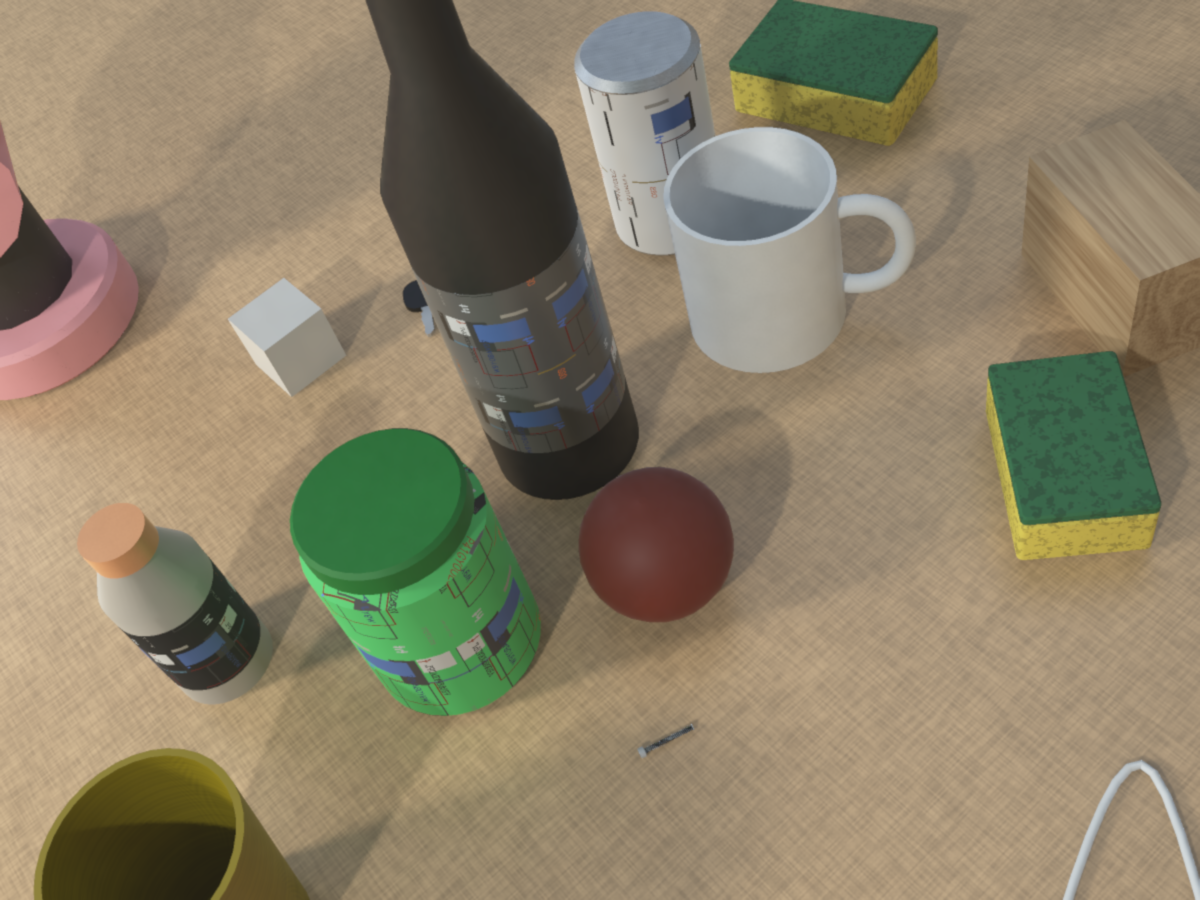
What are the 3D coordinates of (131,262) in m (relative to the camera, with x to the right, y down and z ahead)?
(-0.304, -0.122, 0.832)

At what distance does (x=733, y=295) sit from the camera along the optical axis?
62.8 centimetres

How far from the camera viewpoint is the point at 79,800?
1.586 ft

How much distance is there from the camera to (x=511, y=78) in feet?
2.853

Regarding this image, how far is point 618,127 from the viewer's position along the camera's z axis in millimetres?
663

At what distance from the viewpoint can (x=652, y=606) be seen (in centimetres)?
55.3

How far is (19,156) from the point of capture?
932 mm

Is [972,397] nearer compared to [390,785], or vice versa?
[390,785]

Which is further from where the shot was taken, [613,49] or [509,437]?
[613,49]

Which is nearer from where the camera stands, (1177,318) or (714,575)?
(714,575)

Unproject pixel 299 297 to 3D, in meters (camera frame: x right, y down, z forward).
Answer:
(-0.168, -0.085, 0.719)

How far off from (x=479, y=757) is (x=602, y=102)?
330 millimetres

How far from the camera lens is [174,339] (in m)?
0.778

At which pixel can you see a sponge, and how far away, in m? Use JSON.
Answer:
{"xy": [835, 70], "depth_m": 0.747}

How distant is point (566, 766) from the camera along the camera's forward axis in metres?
0.559

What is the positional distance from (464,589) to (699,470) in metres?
0.168

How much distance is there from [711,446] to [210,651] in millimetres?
260

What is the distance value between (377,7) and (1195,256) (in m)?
0.371
